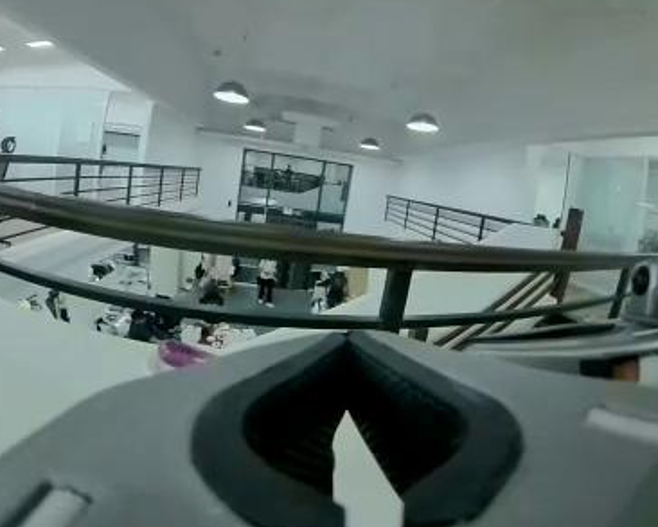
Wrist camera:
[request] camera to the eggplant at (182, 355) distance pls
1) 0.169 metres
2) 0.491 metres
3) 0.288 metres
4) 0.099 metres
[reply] 2
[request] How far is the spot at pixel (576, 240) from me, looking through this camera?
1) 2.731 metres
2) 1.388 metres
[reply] 1
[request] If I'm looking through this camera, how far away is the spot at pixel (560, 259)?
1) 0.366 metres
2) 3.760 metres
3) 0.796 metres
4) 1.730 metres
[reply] 3
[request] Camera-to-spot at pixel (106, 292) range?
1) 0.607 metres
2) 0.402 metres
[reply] 1
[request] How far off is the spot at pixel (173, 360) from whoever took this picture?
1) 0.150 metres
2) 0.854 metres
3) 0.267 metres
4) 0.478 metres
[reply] 4
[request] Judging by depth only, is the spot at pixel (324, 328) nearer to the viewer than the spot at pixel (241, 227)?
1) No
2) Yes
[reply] 1
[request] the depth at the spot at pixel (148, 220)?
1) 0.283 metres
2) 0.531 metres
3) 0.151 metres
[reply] 2
